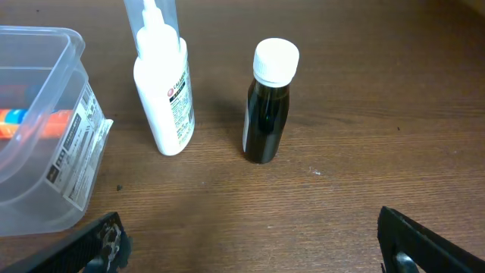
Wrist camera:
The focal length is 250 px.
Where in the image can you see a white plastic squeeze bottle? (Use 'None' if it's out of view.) 164,98
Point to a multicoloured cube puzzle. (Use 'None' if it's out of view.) None
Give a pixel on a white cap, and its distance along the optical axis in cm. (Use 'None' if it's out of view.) 276,62, 16.1 centimeters
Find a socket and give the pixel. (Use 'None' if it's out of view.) None
